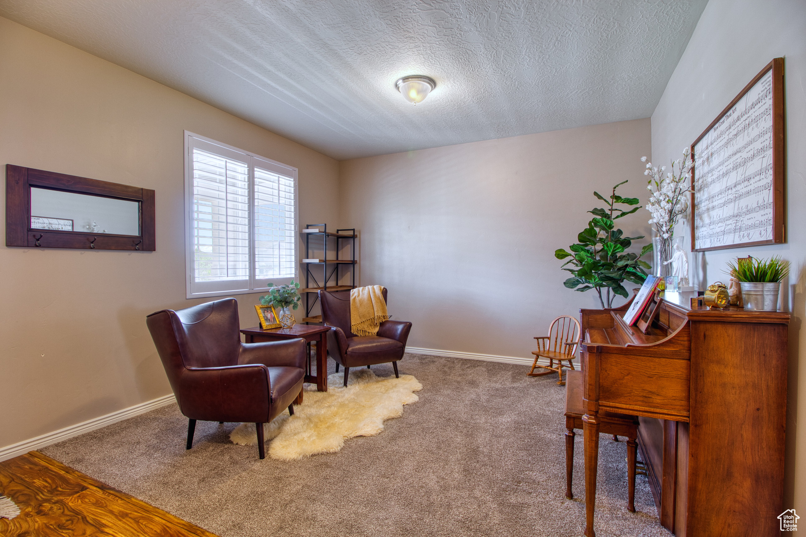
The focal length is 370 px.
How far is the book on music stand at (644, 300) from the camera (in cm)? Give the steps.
Endpoints: (656, 276), (627, 324)
Actual size ≈ 33.2 cm
Apparent size = √((656 − 627)² + (324 − 276)²) = 56 px
Distance = focal length × actual size ÷ apparent size = 370 × 33.2 ÷ 56 = 219.4 cm
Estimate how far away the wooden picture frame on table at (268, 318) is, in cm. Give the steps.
Endpoints: (263, 304), (271, 328)
Actual size ≈ 24.4 cm
Apparent size = √((271 − 263)² + (328 − 304)²) = 25 px
Distance = focal length × actual size ÷ apparent size = 370 × 24.4 ÷ 25 = 361.1 cm
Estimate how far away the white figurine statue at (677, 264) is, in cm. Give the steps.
Endpoints: (674, 243), (686, 286)
Actual size ≈ 25.8 cm
Apparent size = √((686 − 674)² + (286 − 243)²) = 45 px
Distance = focal length × actual size ÷ apparent size = 370 × 25.8 ÷ 45 = 212.1 cm
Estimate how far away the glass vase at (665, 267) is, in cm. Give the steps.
Endpoints: (669, 237), (669, 290)
Actual size ≈ 35.1 cm
Apparent size = 290 − 237 = 53 px
Distance = focal length × actual size ÷ apparent size = 370 × 35.1 ÷ 53 = 245.0 cm
